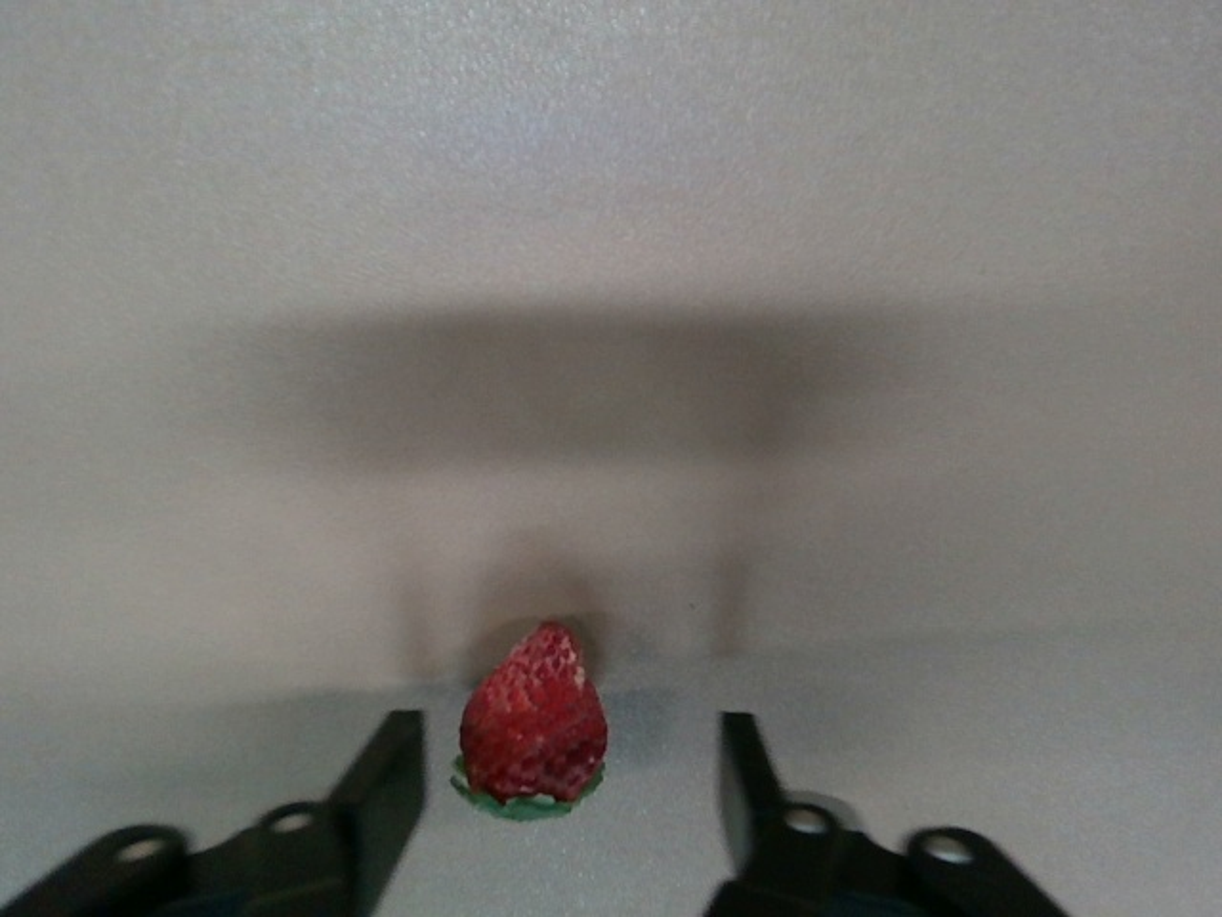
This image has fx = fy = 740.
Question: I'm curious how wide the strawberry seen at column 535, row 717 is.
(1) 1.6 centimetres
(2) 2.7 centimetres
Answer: 2

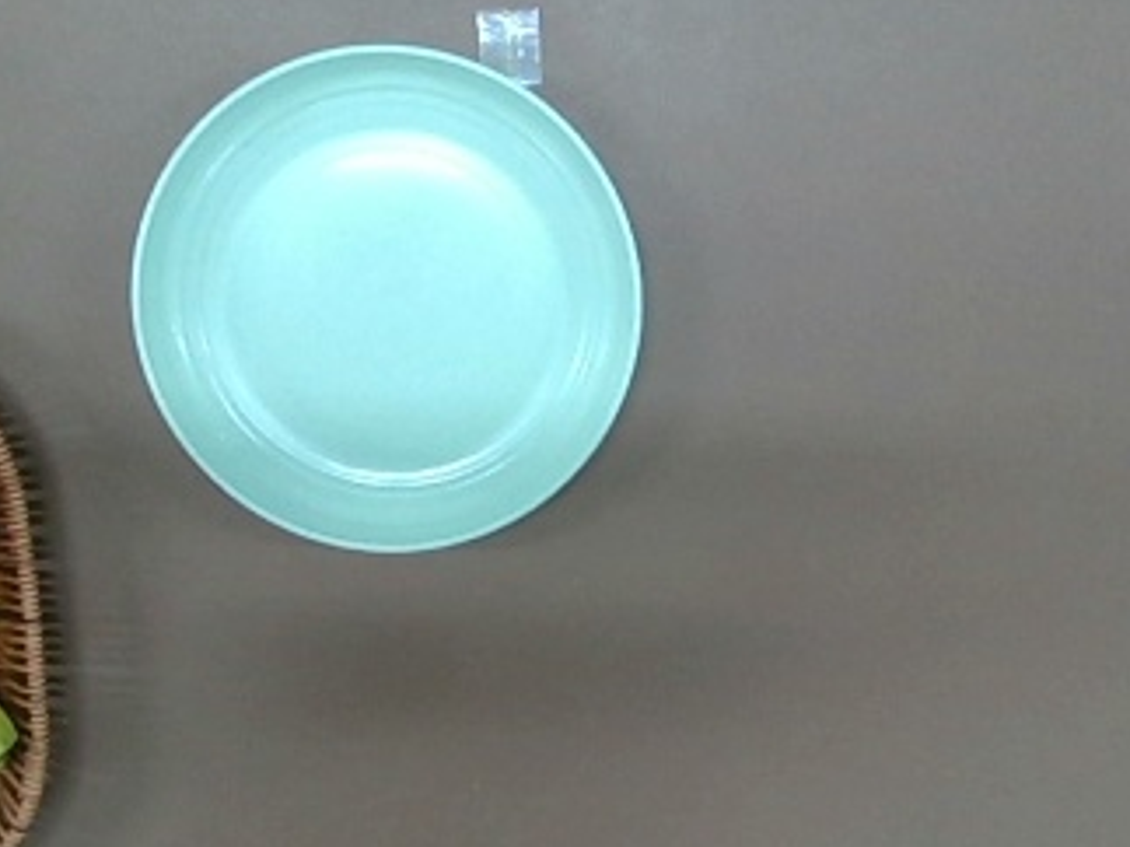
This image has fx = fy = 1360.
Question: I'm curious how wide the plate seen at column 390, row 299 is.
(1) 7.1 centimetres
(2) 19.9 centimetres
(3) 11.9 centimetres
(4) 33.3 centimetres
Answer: 2

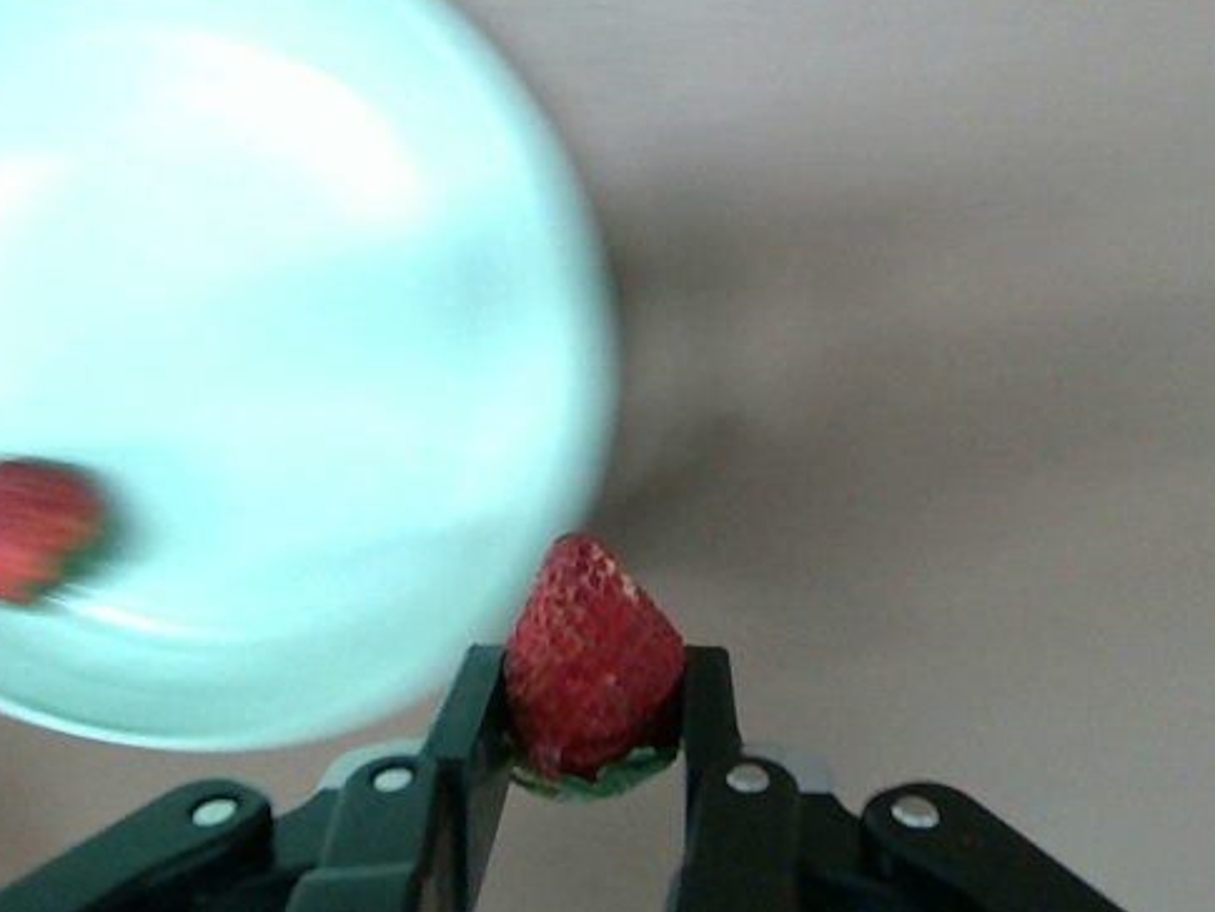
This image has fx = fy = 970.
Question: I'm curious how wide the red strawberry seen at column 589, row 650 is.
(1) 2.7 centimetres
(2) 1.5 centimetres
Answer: 1

